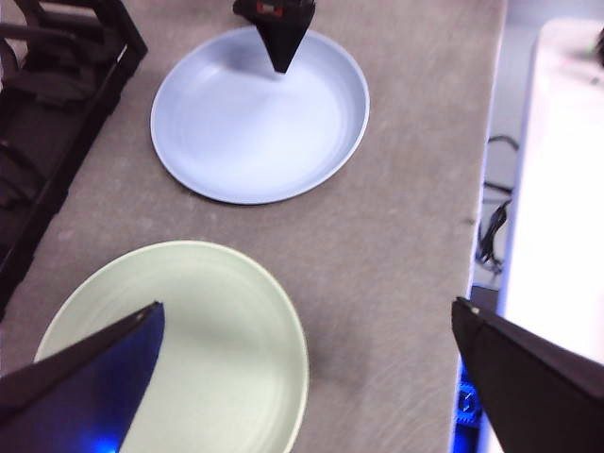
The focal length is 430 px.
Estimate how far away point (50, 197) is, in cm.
38.3
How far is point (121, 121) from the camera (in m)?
0.430
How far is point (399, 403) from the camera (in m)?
0.304
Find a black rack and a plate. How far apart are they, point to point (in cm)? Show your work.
Black rack: pixel (59, 96), depth ~ 42.8 cm
Plate: pixel (248, 134), depth ~ 40.6 cm
Offset across the image ~ 19.5 cm
Depth offset = 42.8 - 40.6 = 2.2 cm
Total distance = sqrt(offset across the image**2 + depth offset**2) = sqrt(19.5**2 + 2.2**2) = 19.6 cm
